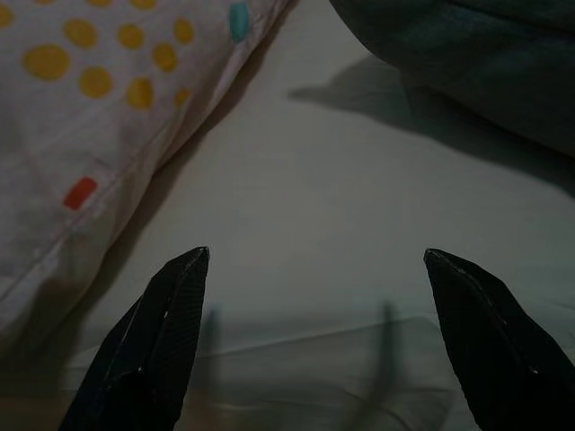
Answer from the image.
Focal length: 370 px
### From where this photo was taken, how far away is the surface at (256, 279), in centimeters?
Roughly 17.8 centimeters.

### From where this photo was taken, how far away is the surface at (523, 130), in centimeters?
Roughly 20.1 centimeters.

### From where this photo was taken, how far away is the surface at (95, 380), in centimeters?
Roughly 6.7 centimeters.

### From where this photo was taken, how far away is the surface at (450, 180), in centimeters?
Roughly 20.7 centimeters.

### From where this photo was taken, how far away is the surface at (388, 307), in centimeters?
Roughly 16.7 centimeters.

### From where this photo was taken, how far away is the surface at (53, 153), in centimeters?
Roughly 15.1 centimeters.

